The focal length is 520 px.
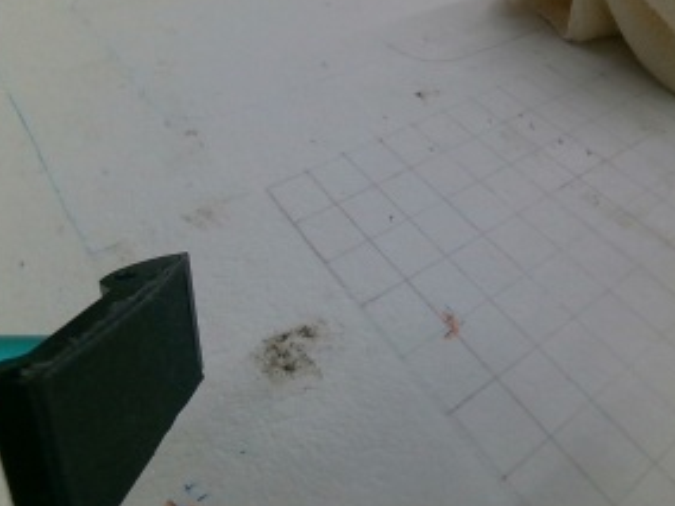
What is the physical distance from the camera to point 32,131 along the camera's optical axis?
25.0 centimetres

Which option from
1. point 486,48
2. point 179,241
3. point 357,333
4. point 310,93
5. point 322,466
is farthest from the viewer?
point 486,48

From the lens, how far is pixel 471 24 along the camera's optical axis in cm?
31.0

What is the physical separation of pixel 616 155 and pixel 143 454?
0.233 m

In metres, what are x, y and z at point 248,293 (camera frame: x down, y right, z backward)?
(0.014, -0.031, -0.188)

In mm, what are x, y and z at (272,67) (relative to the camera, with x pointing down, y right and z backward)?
(-100, -34, -281)

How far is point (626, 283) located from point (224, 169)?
171mm

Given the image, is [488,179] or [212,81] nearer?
[488,179]

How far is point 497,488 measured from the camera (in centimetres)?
14.2

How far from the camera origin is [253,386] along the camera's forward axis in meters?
0.166

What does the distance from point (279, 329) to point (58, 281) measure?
8.2 centimetres

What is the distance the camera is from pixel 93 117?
256 millimetres

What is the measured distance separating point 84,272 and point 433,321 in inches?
5.01

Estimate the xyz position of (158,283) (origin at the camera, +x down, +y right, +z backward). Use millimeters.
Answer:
(5, -28, -86)

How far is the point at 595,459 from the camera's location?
0.145 m

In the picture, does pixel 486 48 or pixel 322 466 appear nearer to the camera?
pixel 322 466

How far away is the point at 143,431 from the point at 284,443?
82 millimetres

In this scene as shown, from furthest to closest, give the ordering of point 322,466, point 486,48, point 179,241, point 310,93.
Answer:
point 486,48, point 310,93, point 179,241, point 322,466

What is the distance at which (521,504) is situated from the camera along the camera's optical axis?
0.138 metres

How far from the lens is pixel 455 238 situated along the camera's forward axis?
0.659ft

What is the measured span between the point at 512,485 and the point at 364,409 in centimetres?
4.8

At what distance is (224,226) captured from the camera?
209 mm
